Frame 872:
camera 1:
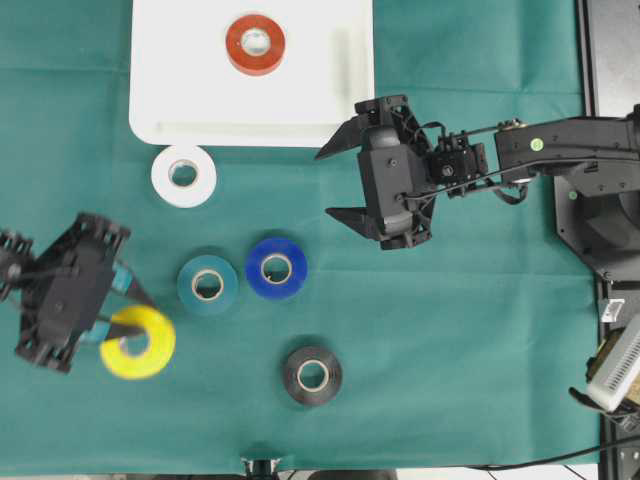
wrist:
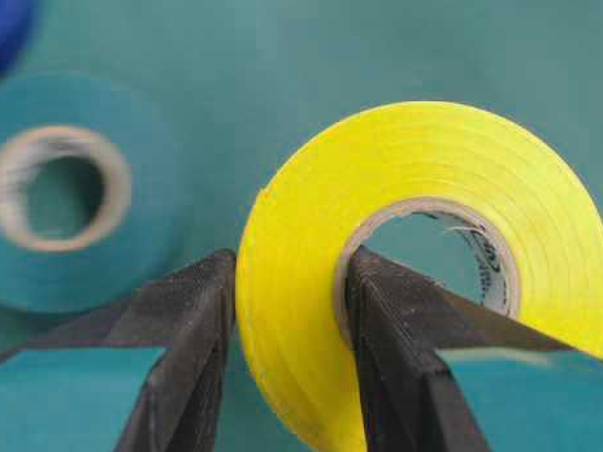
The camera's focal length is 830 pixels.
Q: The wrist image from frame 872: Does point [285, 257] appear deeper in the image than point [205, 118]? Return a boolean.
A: False
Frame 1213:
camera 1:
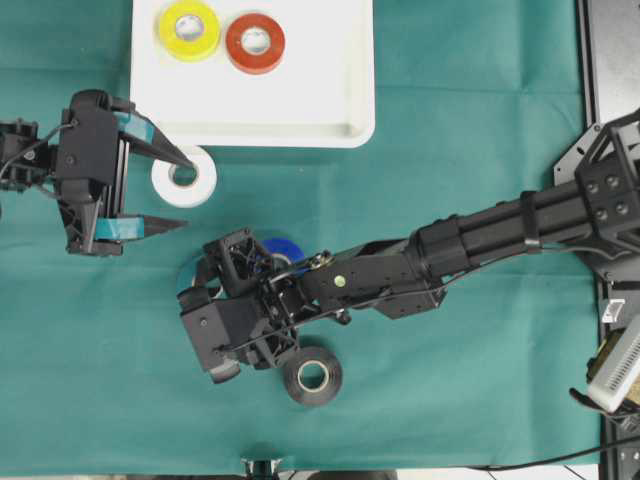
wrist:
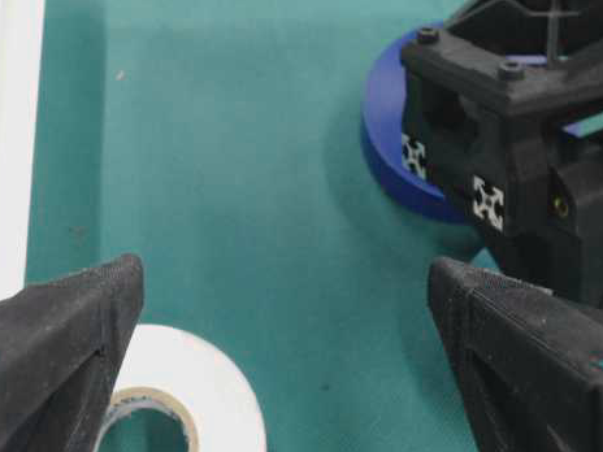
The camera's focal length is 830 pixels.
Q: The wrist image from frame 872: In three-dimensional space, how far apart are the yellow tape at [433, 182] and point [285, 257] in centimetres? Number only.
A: 3.0
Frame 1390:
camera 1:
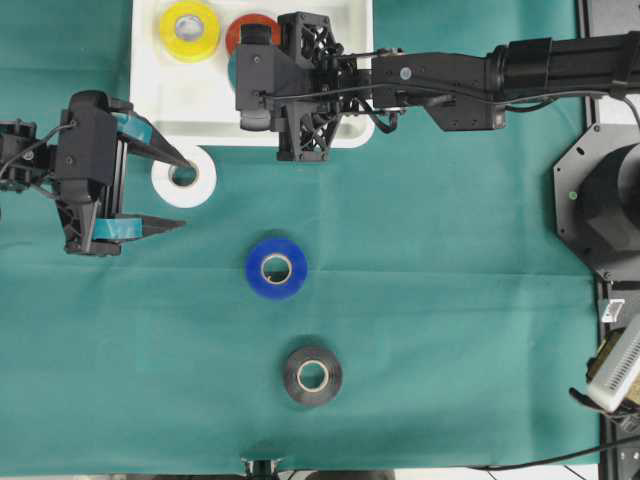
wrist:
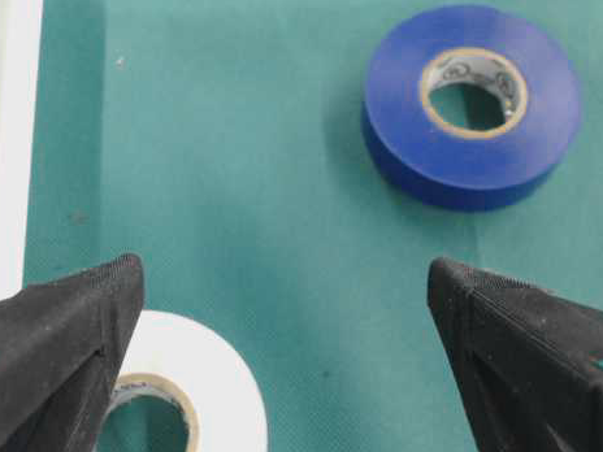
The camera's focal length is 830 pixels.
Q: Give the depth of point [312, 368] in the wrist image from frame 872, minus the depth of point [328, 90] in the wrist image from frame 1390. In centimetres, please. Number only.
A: -15.6
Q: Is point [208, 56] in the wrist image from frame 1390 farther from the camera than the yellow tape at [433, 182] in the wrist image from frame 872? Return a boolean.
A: True
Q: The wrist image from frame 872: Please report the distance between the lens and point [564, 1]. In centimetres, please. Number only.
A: 28.0
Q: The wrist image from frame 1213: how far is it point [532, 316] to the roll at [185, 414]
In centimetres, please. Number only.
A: 14.6
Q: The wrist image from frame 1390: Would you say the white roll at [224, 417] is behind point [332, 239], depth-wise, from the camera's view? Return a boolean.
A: False
